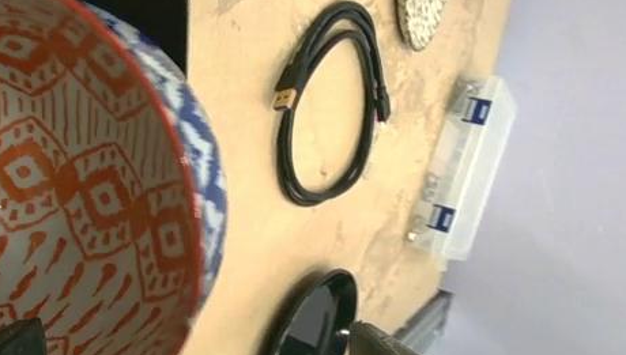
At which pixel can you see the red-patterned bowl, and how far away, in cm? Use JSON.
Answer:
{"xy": [48, 177], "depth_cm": 15.8}

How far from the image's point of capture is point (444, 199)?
0.66 meters

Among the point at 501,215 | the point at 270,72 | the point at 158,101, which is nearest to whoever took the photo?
the point at 158,101

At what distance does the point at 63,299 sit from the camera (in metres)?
0.16

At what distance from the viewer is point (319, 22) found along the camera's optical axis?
1.254ft

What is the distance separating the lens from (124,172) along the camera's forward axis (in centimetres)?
14.0

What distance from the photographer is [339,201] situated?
49.2 centimetres

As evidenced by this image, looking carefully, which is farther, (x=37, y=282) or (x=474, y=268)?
(x=474, y=268)

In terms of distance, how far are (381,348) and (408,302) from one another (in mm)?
665

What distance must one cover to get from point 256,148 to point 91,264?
215 mm

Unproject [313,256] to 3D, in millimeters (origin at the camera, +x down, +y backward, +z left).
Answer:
(64, -478, 1)

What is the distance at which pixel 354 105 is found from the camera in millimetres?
468

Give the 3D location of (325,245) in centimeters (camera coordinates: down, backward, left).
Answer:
(5.7, -49.4, -0.9)

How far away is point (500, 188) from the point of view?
0.89 metres

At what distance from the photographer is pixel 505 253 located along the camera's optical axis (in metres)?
0.89

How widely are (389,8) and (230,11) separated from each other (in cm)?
20.2

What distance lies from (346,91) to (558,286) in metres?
0.56

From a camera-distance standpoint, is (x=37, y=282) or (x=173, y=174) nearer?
(x=173, y=174)
